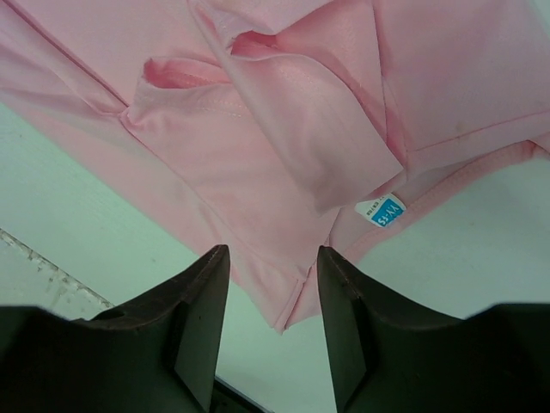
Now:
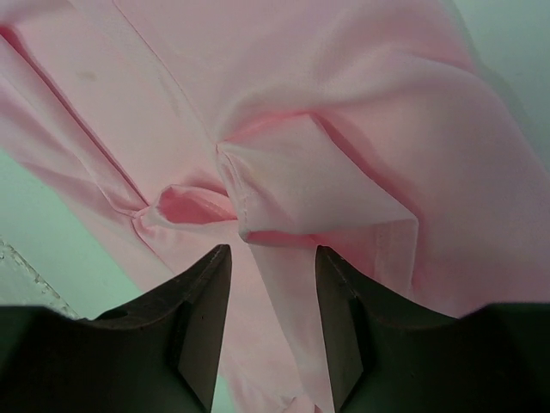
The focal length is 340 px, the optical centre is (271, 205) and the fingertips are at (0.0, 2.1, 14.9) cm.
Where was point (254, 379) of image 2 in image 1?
[268, 256]
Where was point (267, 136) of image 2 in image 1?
out of view
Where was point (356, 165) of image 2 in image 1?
out of view
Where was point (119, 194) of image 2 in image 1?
[101, 101]
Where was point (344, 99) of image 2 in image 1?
out of view
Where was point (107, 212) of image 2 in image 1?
[93, 115]
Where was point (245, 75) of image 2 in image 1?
out of view
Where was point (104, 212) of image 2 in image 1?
[90, 116]
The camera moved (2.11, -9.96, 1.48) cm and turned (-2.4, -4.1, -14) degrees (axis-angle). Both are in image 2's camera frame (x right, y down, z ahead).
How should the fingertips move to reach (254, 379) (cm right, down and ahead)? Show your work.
In image 1: (268, 256)
Lens distortion: small
Corrected for the turn = (268, 256) rotated by (2.4, 4.1, 14) degrees = (282, 242)
Disparity in y = 242 - 379 = -137 px
Pixels from centre = 242 - 205 = 37 px
Depth = (focal length * move down - pixels from centre * move ahead) / disparity = (340 * (-9.96) - 37 * 1.48) / (-137) = (-3386.4 - 54.76) / (-137) = -3441.16 / (-137) = 25.1 cm
Right of the camera ≈ -1.3 cm
Down from the camera ≈ 13.0 cm
Offset = (right, down, depth) - fingertips = (-1.3, 13.0, 25.1) - (0.0, 2.1, 14.9) = (-1.3, 10.9, 10.2) cm
Would closing now pinch that exact spot? no
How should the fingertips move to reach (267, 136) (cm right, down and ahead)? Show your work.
In image 1: out of view, so can't triangulate
Estimated depth ≈ 15.3 cm
Right of the camera = (x - centre x) * depth / focal length = (267 - 271) * 15.3 / 340 = -0.2 cm
Down from the camera = (y - centre y) * depth / focal length = (136 - 205) * 15.3 / 340 = -3.1 cm
Offset = (right, down, depth) - fingertips = (-0.2, -3.1, 15.3) - (0.0, 2.1, 14.9) = (-0.2, -5.2, 0.4) cm
Would closing now pinch that exact spot? no
